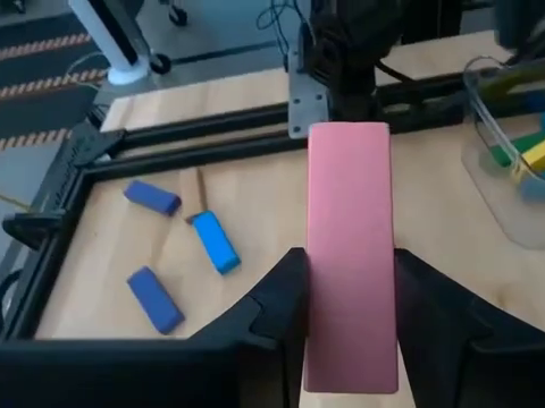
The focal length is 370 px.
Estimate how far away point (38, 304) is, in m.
0.394
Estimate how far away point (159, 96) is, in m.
0.590
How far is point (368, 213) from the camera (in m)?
0.102
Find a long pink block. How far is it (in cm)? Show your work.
Pixel: (349, 227)
Endpoints: (308, 258), (394, 258)
Size in pixels = 394 - 308 = 86 px
Physical size ≈ 2.3 cm
Depth = focal length × physical size / size in pixels = 370 × 2.3 / 86 = 9.9 cm
